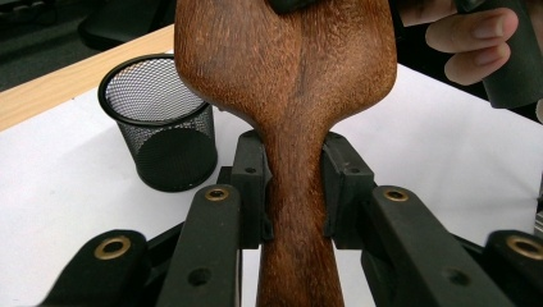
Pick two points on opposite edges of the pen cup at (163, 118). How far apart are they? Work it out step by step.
Real size ≈ 12.5 cm
Endpoints: (131, 60), (198, 183)
Apparent size = √((198 - 131)² + (183 - 60)²) = 140 px
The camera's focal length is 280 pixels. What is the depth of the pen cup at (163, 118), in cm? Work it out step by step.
Depth = focal length × real size / apparent size = 280 × 12.5 / 140 = 25.0 cm
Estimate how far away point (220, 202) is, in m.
0.072
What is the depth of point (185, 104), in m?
0.261
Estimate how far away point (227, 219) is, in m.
0.065
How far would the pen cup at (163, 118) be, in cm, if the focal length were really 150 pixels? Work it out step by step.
Depth = focal length × real size / apparent size = 150 × 12.5 / 140 = 13.4 cm
